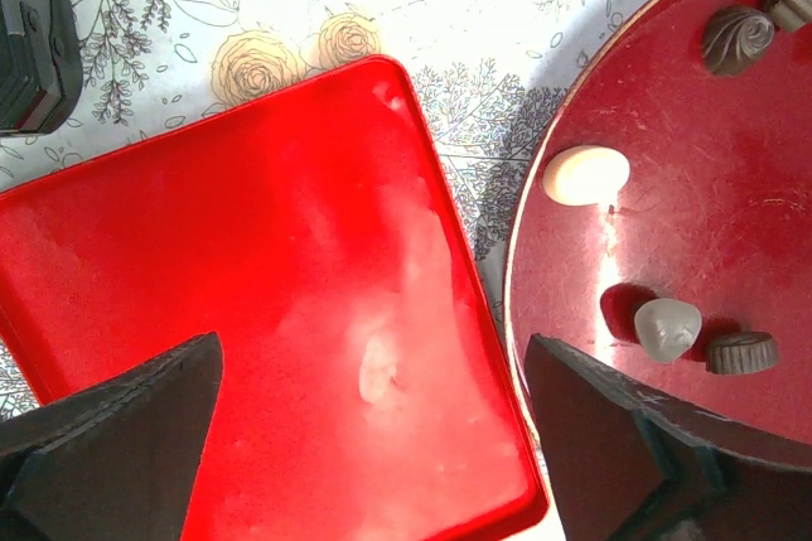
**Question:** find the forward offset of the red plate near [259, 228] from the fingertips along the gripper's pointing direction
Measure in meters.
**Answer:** 0.091 meters

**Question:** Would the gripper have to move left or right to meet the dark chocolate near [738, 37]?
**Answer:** Right

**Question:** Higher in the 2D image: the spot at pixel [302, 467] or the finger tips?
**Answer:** The finger tips

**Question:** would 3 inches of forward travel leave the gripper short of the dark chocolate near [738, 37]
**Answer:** Yes

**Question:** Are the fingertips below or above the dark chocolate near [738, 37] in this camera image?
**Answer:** Below

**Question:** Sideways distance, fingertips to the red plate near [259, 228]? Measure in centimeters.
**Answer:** 5.3 centimeters to the left

